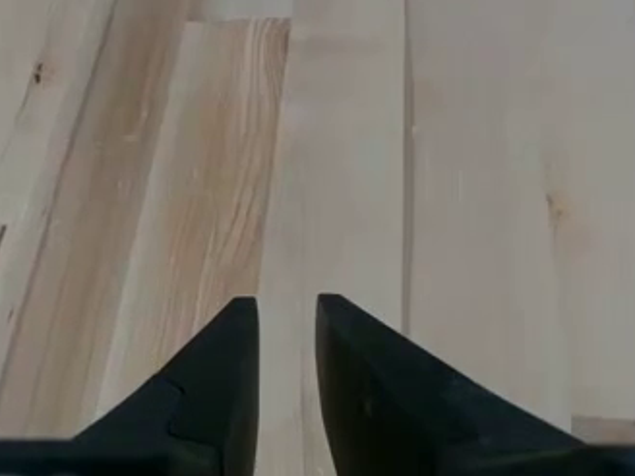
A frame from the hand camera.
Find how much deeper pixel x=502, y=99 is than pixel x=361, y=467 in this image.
Approx. 0.139 m
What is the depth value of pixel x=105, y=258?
Approx. 0.203 m
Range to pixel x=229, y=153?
Approx. 0.220 m
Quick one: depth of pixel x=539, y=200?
Approx. 0.205 m
